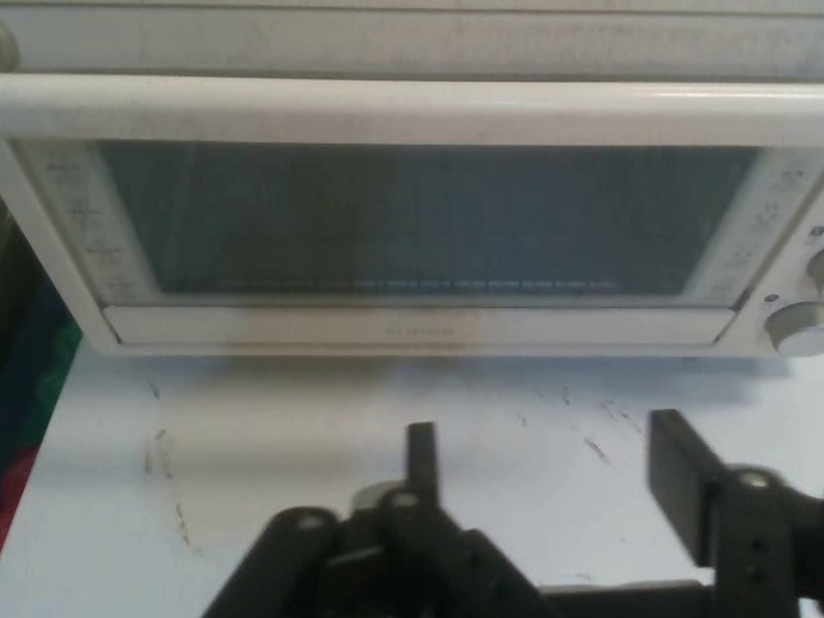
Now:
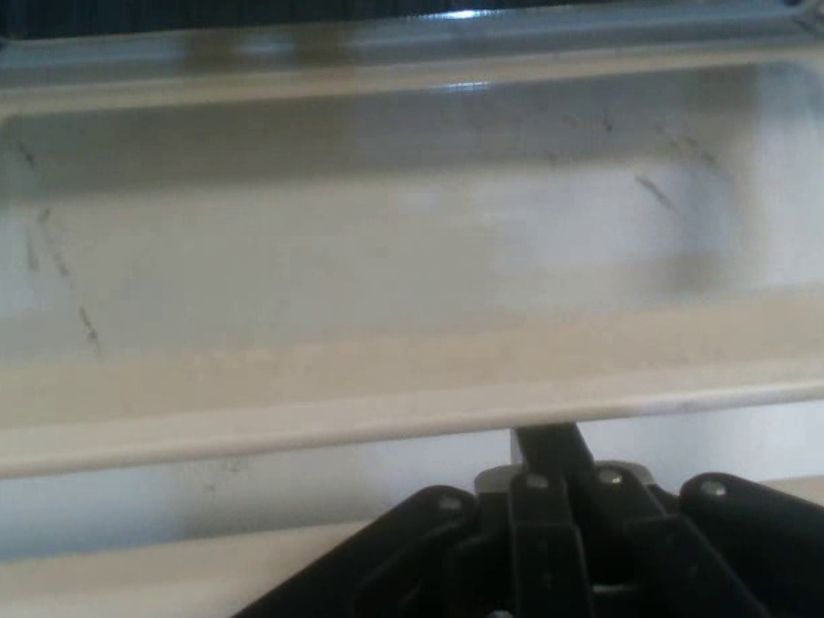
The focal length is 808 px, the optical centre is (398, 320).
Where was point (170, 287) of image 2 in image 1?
[242, 493]
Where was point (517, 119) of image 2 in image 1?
[501, 390]
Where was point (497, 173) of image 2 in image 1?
[484, 427]
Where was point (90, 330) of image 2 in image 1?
[181, 520]
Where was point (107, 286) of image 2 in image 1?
[197, 488]
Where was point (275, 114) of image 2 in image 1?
[329, 373]
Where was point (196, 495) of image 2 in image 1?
out of view
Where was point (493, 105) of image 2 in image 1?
[484, 378]
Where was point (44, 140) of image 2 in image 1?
[167, 380]
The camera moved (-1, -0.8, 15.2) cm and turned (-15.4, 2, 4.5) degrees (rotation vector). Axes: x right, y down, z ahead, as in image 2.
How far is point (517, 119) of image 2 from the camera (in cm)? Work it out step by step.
Match in image 1: (501, 390)
Lens distortion: small
Without the rotation = (501, 390) rotated by (15.4, -2, -4.5) degrees = (470, 164)
Shift in x = 470 - 517 = -47 px
Pixels from centre = 470 - 398 = 72 px
Depth = (focal length · move right - pixels from centre · move ahead) / shift = (808 · (-1) - 72 · 15.2) / (-47) = (-808 - 1094.4) / (-47) = -1902.4 / (-47) = 40.5 cm
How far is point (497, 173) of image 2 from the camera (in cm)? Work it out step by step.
Match in image 1: (484, 427)
Lens distortion: small
Without the rotation = (484, 427) rotated by (15.4, -2, -4.5) degrees = (455, 203)
Shift in x = 455 - 497 = -42 px
Pixels from centre = 455 - 398 = 57 px
Depth = (focal length · move right - pixels from centre · move ahead) / shift = (808 · (-1) - 57 · 15.2) / (-42) = (-808 - 866.4) / (-42) = -1674.4 / (-42) = 39.9 cm
